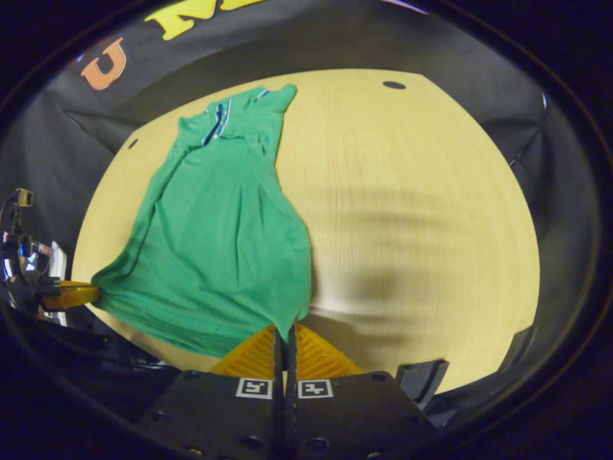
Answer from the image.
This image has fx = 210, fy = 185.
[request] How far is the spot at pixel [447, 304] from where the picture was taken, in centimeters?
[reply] 15.7 cm
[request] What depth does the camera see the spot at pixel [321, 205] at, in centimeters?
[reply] 22.9 cm
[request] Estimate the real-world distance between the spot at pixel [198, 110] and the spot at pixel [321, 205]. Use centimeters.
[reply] 52.8 cm
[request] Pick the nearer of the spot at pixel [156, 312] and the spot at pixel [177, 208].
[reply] The spot at pixel [156, 312]
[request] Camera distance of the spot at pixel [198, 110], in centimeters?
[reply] 43.4 cm
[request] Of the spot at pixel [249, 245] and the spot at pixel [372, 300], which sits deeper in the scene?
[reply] The spot at pixel [249, 245]
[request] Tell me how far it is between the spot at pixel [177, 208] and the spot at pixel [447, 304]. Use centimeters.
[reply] 37.7 cm
